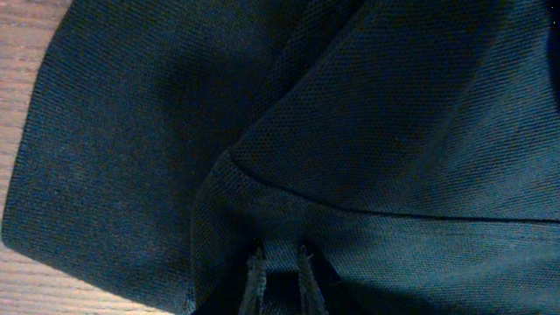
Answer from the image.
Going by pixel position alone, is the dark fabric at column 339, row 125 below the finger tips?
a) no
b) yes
a) no
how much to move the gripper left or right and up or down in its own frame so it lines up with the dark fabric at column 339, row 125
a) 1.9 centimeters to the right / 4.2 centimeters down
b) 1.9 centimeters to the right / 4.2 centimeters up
b) 1.9 centimeters to the right / 4.2 centimeters up
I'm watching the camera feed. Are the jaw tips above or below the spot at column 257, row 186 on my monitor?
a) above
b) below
b) below
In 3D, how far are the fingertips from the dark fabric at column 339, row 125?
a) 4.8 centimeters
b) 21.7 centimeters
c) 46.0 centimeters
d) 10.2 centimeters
a) 4.8 centimeters
